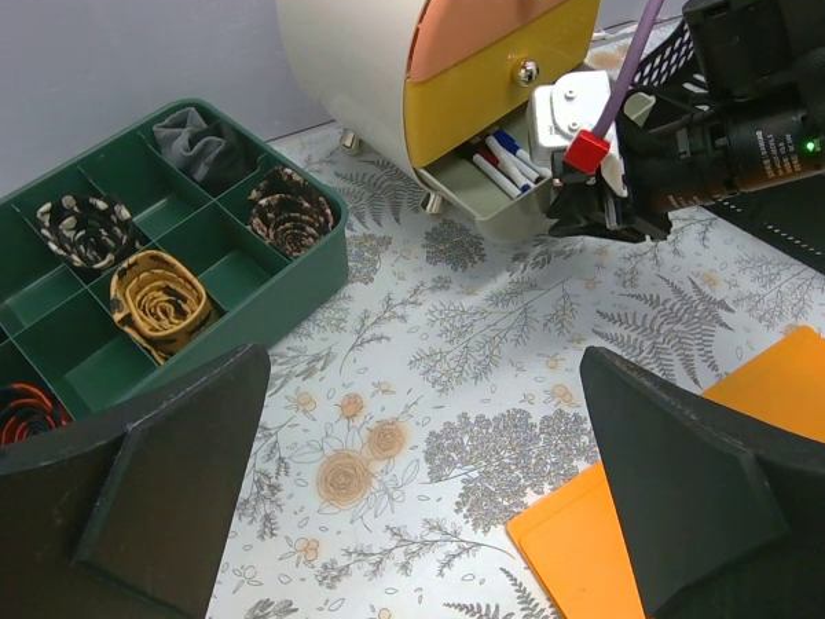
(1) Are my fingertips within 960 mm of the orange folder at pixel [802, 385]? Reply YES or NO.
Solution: YES
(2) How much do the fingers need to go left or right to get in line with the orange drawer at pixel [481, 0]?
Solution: Right 36 mm
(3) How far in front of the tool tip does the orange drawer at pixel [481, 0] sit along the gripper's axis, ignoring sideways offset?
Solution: 310 mm
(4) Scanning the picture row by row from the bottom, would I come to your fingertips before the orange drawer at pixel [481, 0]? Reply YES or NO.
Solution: YES
